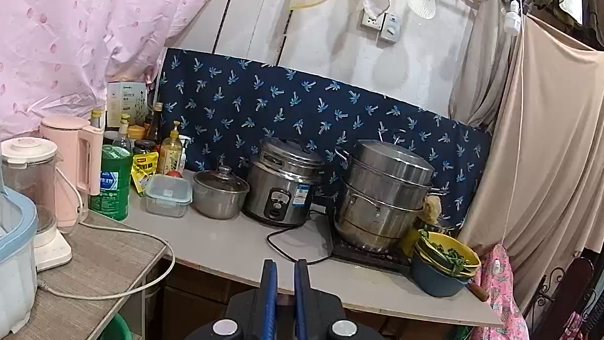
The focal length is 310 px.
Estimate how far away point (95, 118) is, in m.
0.852
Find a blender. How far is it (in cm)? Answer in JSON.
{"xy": [29, 158], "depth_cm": 39.3}
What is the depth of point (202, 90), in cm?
117.6
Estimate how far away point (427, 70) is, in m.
1.202
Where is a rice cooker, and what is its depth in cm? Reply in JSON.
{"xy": [285, 171], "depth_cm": 97.0}
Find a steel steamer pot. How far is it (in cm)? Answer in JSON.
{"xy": [388, 180], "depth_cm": 86.4}
